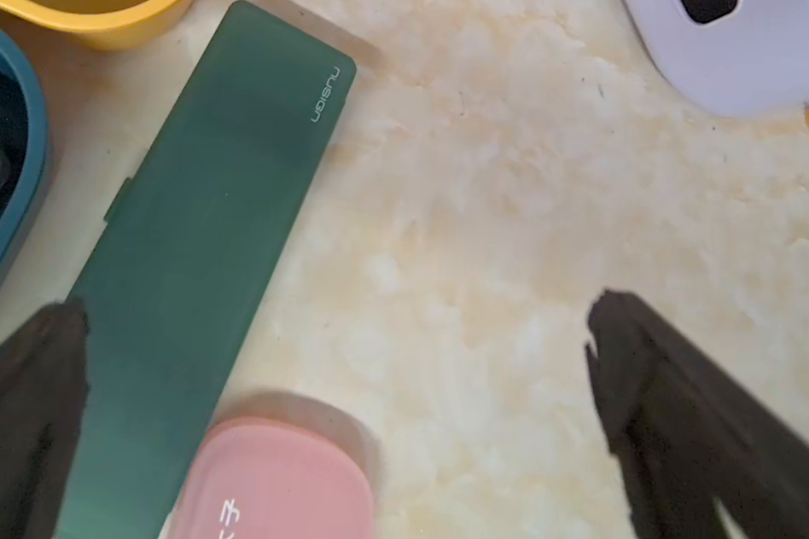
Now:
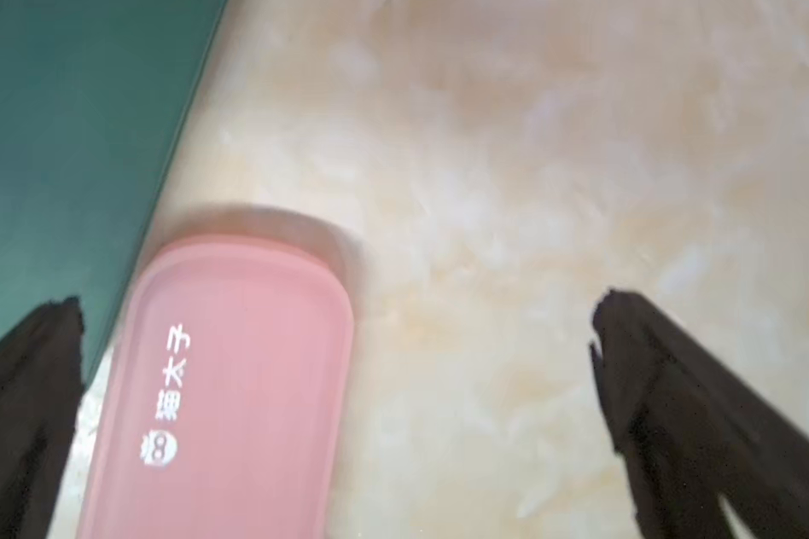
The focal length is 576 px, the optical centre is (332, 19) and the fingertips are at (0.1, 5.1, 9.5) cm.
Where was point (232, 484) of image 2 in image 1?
out of view
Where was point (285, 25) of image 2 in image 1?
[333, 234]
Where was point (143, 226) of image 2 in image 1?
[214, 399]
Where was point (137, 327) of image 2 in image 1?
[197, 495]
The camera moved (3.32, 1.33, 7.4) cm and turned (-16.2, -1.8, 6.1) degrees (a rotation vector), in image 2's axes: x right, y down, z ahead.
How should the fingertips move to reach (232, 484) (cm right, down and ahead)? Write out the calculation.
Same point in image 1: out of view, so can't triangulate
Estimated depth ≈ 19.5 cm
Right of the camera ≈ -3.4 cm
Down from the camera ≈ 14.7 cm
From the fingertips = (right, down, depth) − fingertips = (-3.4, 14.7, 19.5) − (0.1, 5.1, 9.5) = (-3.5, 9.6, 10.0) cm
Between the fingers? no
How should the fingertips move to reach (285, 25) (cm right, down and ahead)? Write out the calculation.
Same point in image 1: (333, 234)
Lens distortion: small
Without the rotation = (333, 234) rotated by (16.2, 1.8, -6.1) degrees = (364, 60)
Disparity in x = 364 − 285 = 79 px
Pixels from centre = 364 − 332 = 32 px
Depth = (focal length × move right − pixels from centre × move ahead) / disparity = (576 × 3.32 − 32 × 7.4) / 79 = (1912.32 − 236.8) / 79 = 1675.52 / 79 = 21.2 cm
Right of the camera = (x − centre x) × depth / focal length = (285 − 332) × 21.2 / 576 = -1.7 cm
Down from the camera = (y − centre y) × depth / focal length = (25 − 19) × 21.2 / 576 = 0.2 cm
From the fingertips = (right, down, depth) − fingertips = (-1.7, 0.2, 21.2) − (0.1, 5.1, 9.5) = (-1.8, -4.9, 11.7) cm
Between the fingers? no
